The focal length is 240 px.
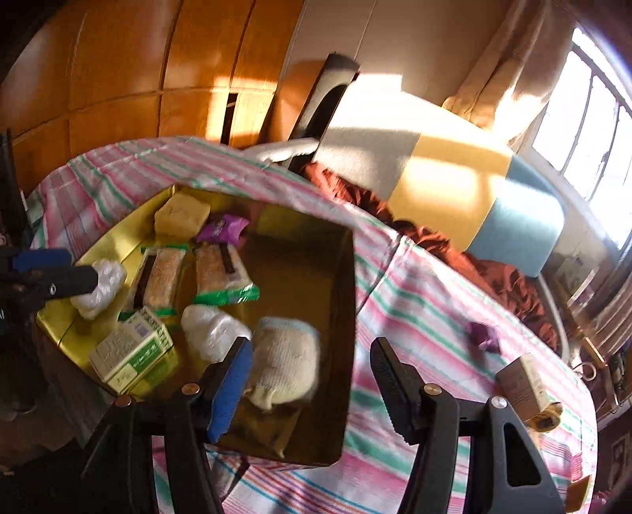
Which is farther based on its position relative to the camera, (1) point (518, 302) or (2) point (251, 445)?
(1) point (518, 302)

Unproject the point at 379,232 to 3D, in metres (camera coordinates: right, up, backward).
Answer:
(0.126, 0.081, -0.430)

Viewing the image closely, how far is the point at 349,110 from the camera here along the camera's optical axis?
0.834 meters

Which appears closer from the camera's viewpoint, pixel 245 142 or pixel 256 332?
pixel 256 332

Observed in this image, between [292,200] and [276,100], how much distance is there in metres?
1.169

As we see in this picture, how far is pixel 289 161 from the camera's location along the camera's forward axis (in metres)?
1.024

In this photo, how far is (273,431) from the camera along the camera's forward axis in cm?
16.3

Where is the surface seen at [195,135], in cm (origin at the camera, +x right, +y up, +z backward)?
(-52.3, 63.7, -87.4)

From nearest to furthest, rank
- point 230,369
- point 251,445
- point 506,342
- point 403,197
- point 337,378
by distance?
point 230,369 → point 251,445 → point 337,378 → point 506,342 → point 403,197

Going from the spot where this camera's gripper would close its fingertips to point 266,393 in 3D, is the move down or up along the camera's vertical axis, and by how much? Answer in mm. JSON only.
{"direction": "down", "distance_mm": 41}

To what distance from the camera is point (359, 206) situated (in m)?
0.559

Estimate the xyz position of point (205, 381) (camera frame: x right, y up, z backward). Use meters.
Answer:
(-0.039, -0.039, -0.077)

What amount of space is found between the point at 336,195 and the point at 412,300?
0.334 meters

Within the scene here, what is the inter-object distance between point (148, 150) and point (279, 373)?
0.698 meters

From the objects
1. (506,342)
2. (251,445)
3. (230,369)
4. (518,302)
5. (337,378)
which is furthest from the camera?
(518,302)

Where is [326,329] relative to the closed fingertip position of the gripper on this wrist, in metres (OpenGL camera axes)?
(0.016, -0.020, -0.120)

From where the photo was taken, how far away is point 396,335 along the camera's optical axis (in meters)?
0.271

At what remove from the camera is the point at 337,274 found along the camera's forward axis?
1.014ft

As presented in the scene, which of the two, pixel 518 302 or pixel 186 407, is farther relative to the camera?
pixel 518 302

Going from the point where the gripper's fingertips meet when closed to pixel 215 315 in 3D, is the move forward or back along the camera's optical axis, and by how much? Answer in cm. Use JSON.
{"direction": "forward", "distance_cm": 5.0}

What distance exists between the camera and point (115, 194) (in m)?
0.330

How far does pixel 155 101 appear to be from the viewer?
1.928ft

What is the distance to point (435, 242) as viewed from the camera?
17.42 inches

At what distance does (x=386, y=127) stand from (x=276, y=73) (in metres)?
0.773

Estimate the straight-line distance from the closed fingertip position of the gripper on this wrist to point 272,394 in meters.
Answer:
0.053

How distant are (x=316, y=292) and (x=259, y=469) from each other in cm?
20.0

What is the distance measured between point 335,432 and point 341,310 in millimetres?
128
